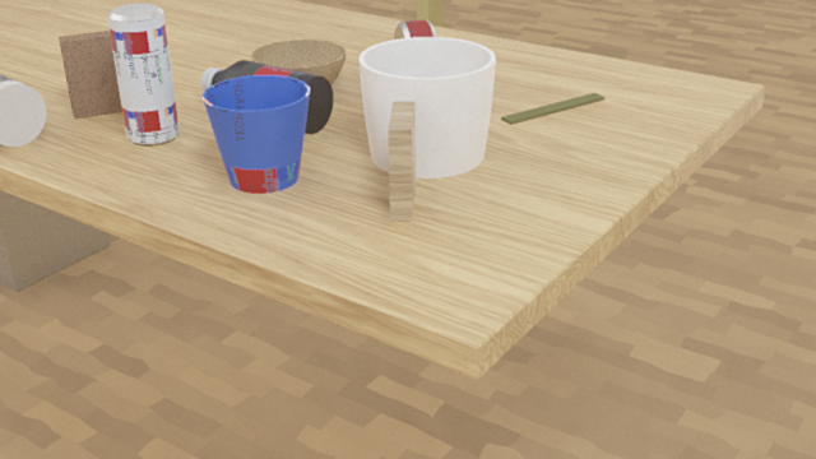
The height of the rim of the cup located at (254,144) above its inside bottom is 8.3 cm.
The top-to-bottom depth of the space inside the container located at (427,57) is 9.3 cm.
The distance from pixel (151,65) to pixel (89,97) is 14.3 cm.
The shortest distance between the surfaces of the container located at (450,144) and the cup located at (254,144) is 5.2 cm.
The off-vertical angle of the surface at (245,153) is 11 degrees.
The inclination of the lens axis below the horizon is 28 degrees.
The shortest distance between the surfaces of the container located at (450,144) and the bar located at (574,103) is 6.1 cm.
